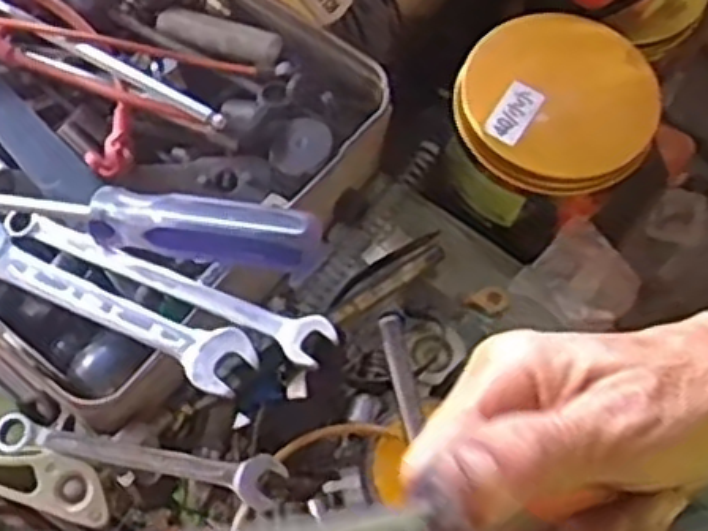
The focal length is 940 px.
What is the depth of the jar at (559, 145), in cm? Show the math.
Opposite edges: (529, 14), (529, 262)
Physical size ≈ 11.5 cm
Size in the image = 262 − 14 = 248 px
Depth = focal length × physical size / size in the image = 940 × 11.5 / 248 = 43.6 cm
